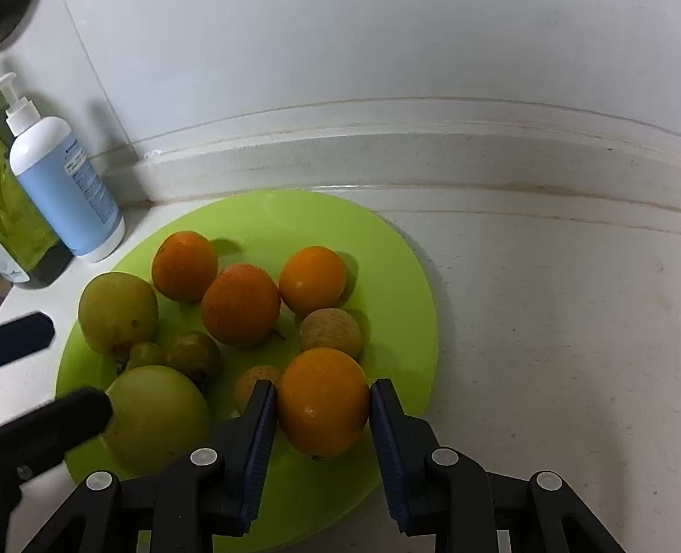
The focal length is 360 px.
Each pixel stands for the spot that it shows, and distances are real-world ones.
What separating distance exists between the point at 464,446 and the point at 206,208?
22.0cm

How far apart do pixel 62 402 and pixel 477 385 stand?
0.535ft

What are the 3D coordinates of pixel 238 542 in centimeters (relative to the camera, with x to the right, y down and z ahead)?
(-3.7, 9.9, 10.2)

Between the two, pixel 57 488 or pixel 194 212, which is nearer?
pixel 57 488

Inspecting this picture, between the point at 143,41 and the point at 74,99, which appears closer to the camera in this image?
the point at 143,41

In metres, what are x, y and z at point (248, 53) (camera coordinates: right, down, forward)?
(-0.060, -0.153, 0.204)

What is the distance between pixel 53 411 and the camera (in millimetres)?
75

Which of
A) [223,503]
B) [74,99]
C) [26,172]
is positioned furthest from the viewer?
[74,99]

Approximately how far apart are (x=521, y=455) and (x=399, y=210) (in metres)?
0.17

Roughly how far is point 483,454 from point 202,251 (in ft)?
0.57

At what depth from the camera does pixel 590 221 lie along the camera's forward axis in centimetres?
20.4

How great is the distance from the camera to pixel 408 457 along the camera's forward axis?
7.7 cm

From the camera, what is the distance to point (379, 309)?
0.548ft

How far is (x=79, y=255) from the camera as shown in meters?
0.25

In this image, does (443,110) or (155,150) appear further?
(155,150)

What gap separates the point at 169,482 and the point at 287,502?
2.61 inches

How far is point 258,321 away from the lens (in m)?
0.16

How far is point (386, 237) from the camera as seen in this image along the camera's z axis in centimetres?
19.1

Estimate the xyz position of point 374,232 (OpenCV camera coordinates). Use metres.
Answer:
(0.019, -0.024, 0.195)

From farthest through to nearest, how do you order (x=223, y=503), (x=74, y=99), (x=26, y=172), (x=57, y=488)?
1. (x=74, y=99)
2. (x=26, y=172)
3. (x=57, y=488)
4. (x=223, y=503)

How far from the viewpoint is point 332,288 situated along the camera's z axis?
0.17m

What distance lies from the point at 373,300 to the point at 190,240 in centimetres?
10.7

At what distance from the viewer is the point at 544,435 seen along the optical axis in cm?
12.7
